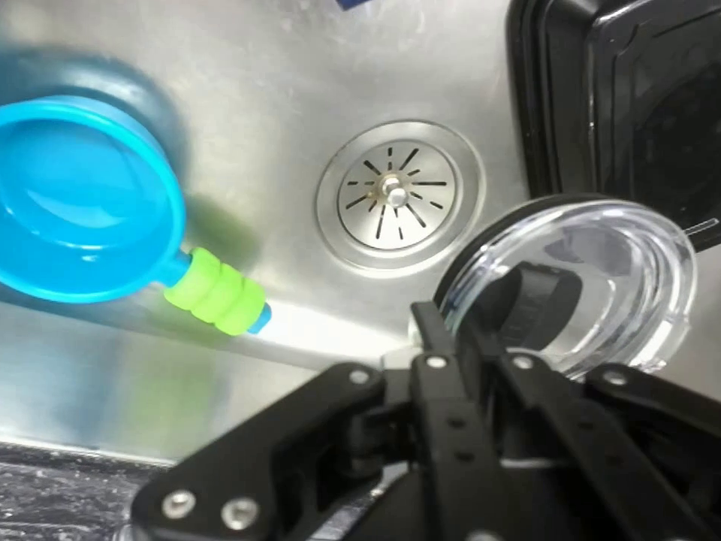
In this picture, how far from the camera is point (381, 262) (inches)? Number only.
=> 15.6
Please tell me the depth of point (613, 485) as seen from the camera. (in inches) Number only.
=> 3.2
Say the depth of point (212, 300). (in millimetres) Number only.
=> 332
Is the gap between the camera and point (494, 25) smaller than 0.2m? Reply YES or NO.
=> NO.
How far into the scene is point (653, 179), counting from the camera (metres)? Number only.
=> 0.322
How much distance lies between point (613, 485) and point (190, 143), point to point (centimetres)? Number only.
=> 29.5
